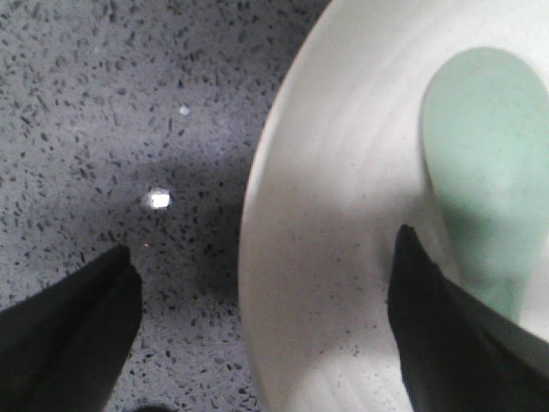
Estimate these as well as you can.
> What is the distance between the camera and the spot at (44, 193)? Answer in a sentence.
The camera is 0.137 metres from the spot at (44, 193).
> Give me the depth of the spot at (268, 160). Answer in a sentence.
The camera is 0.108 metres from the spot at (268, 160).
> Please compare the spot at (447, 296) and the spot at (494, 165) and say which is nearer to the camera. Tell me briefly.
the spot at (447, 296)
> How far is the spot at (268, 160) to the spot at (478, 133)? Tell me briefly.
0.066 metres
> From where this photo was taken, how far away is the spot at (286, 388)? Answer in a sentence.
The camera is 0.119 metres from the spot at (286, 388).
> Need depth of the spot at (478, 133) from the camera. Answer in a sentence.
Its depth is about 0.127 metres.
